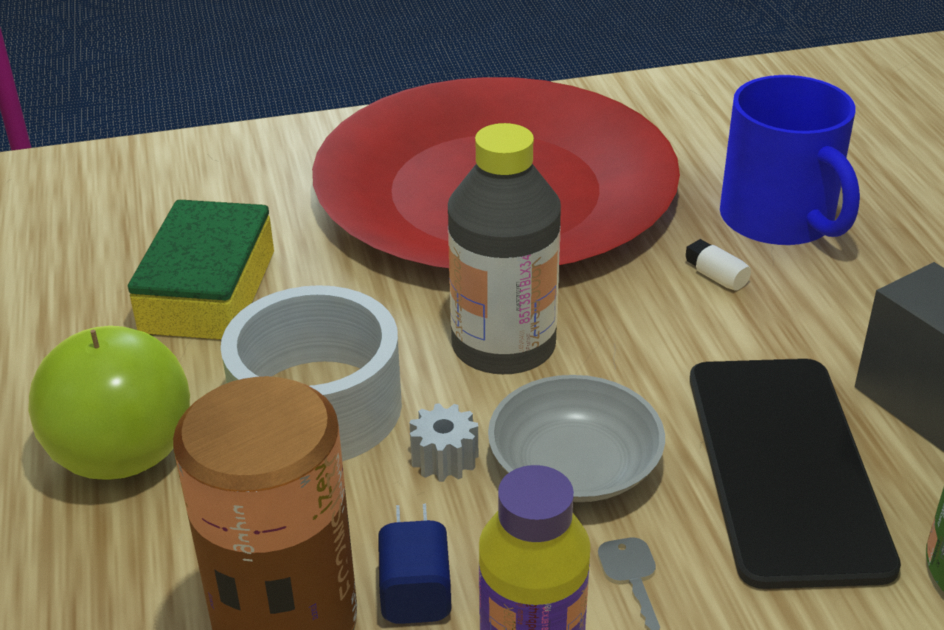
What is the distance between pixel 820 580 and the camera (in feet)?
1.963

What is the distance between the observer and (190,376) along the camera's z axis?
2.388 feet

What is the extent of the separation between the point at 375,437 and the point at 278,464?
7.13 inches

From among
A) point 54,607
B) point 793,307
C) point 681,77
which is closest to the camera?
point 54,607

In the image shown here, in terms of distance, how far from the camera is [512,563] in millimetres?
515

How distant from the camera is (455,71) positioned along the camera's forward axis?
248.3cm

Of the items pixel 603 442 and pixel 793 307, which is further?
pixel 793 307

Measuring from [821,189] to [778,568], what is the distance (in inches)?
11.35

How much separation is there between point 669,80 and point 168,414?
0.523 m

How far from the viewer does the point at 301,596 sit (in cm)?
53.8

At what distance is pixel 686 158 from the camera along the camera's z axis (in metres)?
0.905

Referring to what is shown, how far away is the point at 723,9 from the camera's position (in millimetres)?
2681

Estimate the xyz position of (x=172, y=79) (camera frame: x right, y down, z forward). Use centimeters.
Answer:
(-57.4, -45.1, 247.1)

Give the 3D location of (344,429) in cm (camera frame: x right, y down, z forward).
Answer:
(-6.5, 5.9, 66.1)

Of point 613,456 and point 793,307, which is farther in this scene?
point 793,307

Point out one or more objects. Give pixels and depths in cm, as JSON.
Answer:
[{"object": "bowl", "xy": [579, 433], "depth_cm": 68.1}, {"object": "mug", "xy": [789, 165], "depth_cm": 78.6}]

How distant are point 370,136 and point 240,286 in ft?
0.653

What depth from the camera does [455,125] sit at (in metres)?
0.931
